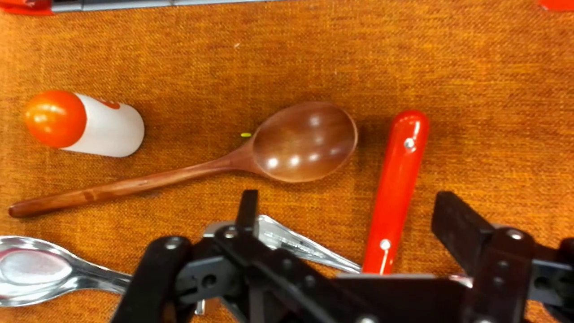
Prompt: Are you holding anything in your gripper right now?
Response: I can't tell for sure, because the black fingers hide part of what is beneath them, but nothing is clearly held between them.

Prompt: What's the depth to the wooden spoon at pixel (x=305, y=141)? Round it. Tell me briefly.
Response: That's 0.17 metres.

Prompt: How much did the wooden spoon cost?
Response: I can't tell from a photo.

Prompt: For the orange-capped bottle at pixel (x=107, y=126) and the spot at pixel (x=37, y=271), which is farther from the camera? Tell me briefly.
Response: It would be the spot at pixel (x=37, y=271).

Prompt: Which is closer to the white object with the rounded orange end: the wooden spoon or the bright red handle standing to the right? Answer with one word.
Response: Spoon

